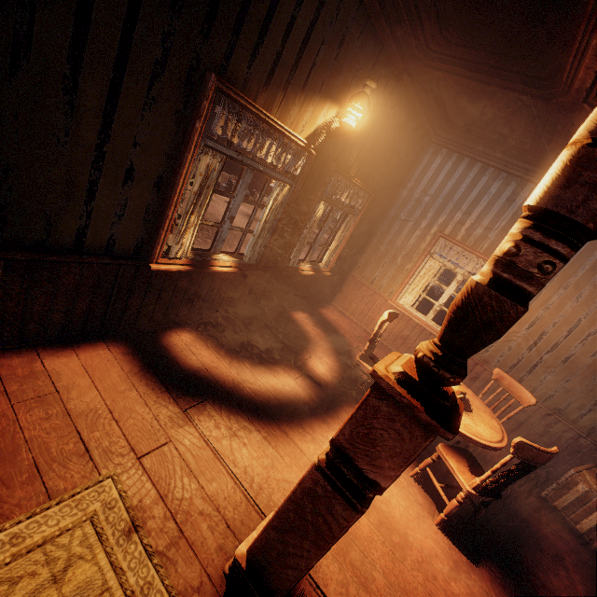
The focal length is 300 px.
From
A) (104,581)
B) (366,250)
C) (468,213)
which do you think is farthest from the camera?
(366,250)

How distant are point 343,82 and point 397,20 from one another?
2.67 ft

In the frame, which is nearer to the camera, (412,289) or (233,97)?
(233,97)

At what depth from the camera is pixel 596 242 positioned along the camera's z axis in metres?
4.51

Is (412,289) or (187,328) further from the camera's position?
(412,289)

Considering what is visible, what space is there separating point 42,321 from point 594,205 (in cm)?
331

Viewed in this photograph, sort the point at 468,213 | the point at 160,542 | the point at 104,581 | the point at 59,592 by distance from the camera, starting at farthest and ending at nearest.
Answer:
1. the point at 468,213
2. the point at 160,542
3. the point at 104,581
4. the point at 59,592

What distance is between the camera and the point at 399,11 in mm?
3021

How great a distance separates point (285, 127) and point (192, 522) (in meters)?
3.33

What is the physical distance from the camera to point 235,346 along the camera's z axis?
3.75 m

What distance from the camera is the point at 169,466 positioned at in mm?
2146

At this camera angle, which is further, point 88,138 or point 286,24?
point 286,24

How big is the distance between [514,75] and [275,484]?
447 centimetres

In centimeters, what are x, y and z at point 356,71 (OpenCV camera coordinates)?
(64, -249, 328)

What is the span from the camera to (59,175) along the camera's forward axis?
76.2 inches

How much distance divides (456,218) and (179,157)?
195 inches

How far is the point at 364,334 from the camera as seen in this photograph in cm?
625

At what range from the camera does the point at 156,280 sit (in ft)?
9.64

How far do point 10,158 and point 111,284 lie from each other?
1129 millimetres

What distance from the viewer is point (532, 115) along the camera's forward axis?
3.49m

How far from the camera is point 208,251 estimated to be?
3.34 metres

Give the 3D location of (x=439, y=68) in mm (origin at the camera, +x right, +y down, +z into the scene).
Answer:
(1700, -2767, 3592)

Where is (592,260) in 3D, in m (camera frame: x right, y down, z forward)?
(4.48, -0.57, 4.54)
